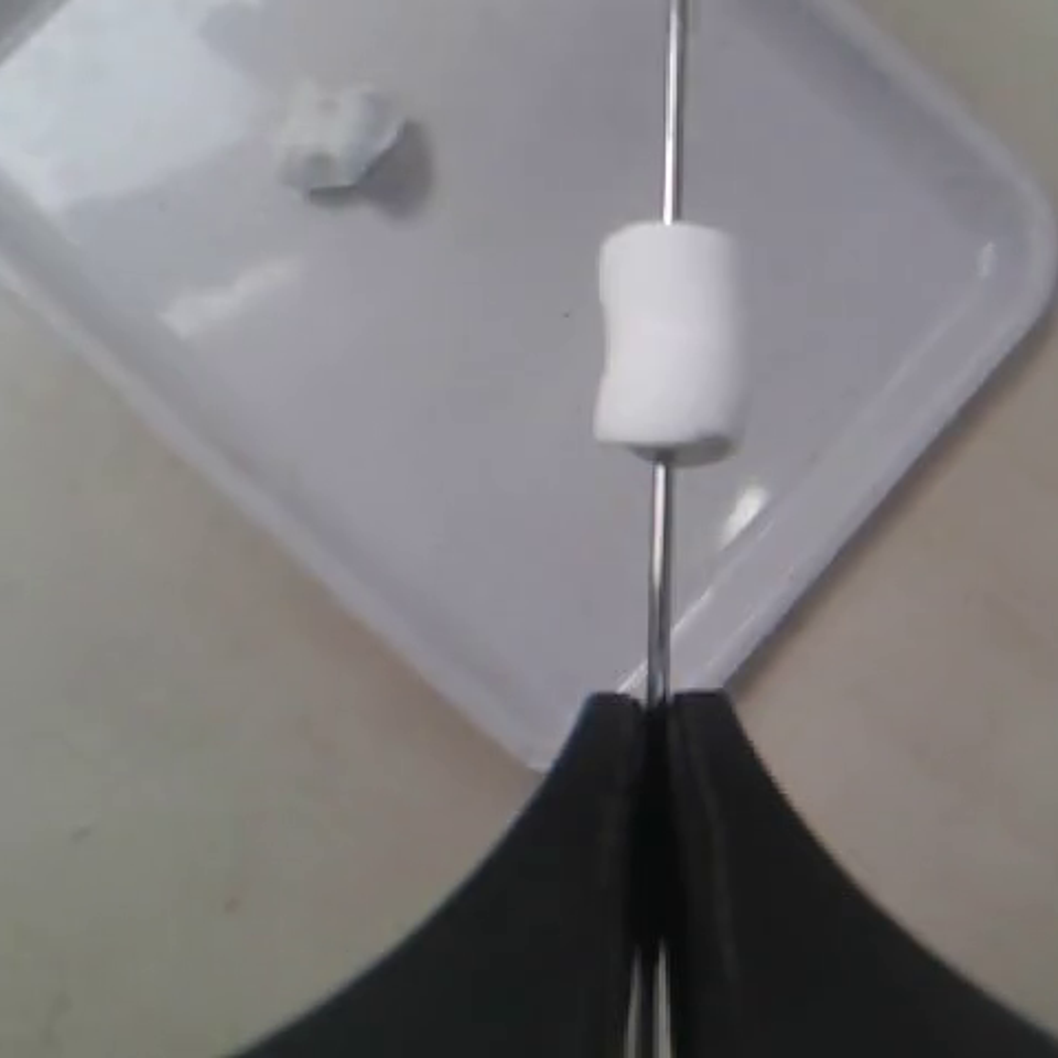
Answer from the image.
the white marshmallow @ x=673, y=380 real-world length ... 2 centimetres
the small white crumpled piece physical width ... 3 centimetres
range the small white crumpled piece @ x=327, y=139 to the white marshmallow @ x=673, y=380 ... 20 centimetres
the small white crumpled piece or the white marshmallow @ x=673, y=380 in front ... the white marshmallow
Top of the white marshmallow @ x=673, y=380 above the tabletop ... 18 centimetres
